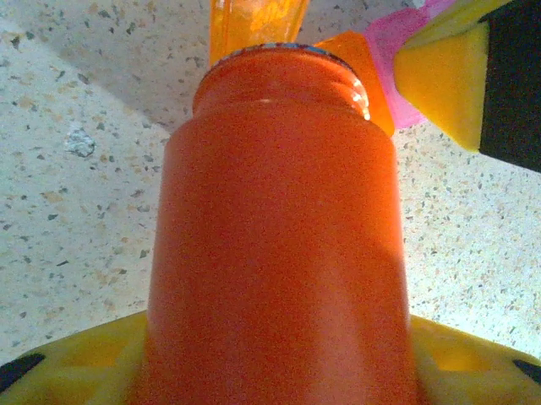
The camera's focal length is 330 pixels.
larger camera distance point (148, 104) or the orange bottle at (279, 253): Point (148, 104)
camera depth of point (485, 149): 9.3 centimeters
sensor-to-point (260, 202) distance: 5.1 centimeters
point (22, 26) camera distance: 9.4 centimeters
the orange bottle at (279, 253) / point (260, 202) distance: 0.8 centimeters
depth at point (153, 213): 11.3 centimeters
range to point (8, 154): 9.5 centimeters
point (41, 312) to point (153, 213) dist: 4.6 centimeters
